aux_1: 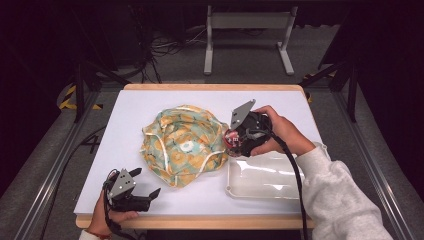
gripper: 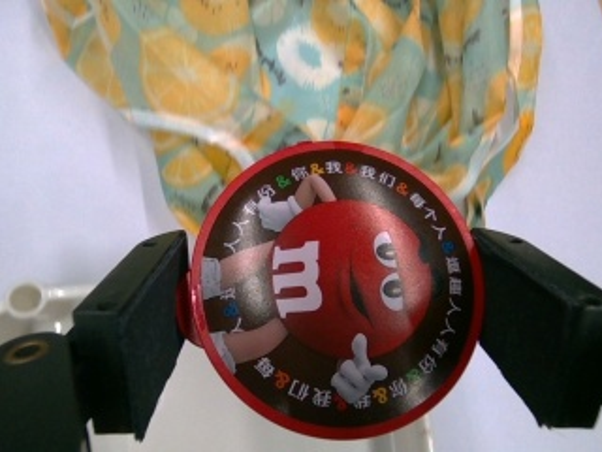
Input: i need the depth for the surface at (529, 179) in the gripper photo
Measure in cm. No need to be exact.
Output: 30
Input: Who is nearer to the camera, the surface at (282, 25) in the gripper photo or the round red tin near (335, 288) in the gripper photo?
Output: round red tin near (335, 288) in the gripper photo
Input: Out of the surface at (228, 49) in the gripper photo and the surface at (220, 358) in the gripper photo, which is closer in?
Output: surface at (220, 358) in the gripper photo
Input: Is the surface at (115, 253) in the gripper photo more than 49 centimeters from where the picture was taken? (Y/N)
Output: N
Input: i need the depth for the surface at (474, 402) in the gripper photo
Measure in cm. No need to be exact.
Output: 26
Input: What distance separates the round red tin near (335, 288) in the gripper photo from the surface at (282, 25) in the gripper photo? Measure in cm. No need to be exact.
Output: 22
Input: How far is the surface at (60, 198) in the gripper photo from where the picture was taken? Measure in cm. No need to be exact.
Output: 22
